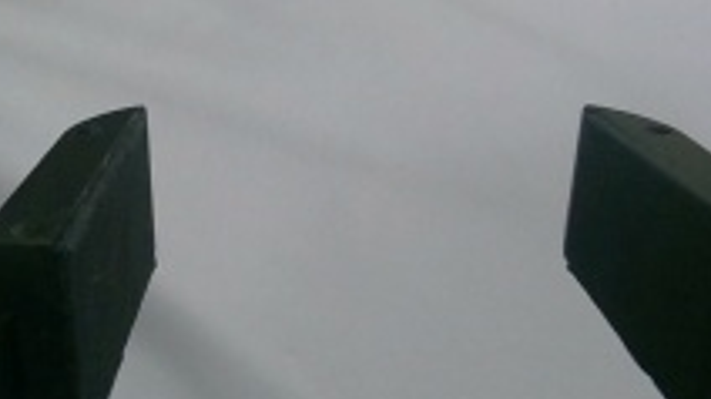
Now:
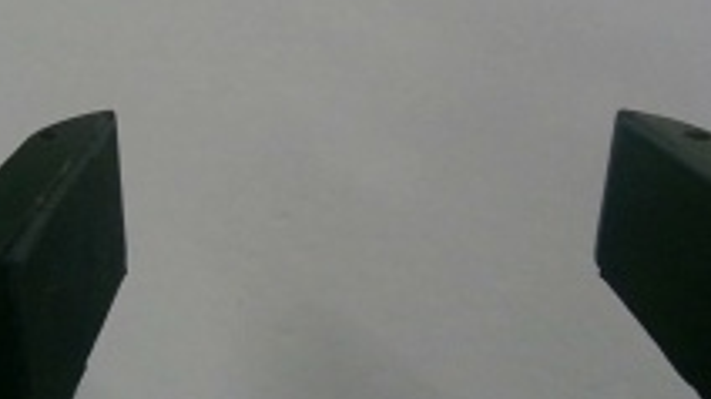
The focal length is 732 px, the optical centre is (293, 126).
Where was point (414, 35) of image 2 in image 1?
[408, 195]
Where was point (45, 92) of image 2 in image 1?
hidden
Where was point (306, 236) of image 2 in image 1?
[314, 375]
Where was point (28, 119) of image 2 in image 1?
hidden
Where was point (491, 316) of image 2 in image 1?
out of view
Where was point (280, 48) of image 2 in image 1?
[292, 204]
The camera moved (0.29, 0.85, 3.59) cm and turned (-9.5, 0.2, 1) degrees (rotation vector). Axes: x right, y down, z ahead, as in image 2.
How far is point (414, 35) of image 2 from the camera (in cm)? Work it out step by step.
Match in image 1: (408, 195)
Lens distortion: small
With the camera's turn undone = (408, 195) rotated by (9.5, -0.2, -1) degrees = (405, 71)
Parallax in y = 71 - 35 = 36 px
Pixels from centre = 71 - 126 = -55 px
Depth = (focal length * move down - pixels from centre * move ahead) / parallax = (732 * 0.85 - (-55) * 3.59) / 36 = (622.2 - (-197.45)) / 36 = 819.65 / 36 = 22.8 cm
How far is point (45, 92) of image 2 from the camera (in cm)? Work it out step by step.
Match in image 1: hidden, so can't triangulate
Depth: about 22.9 cm
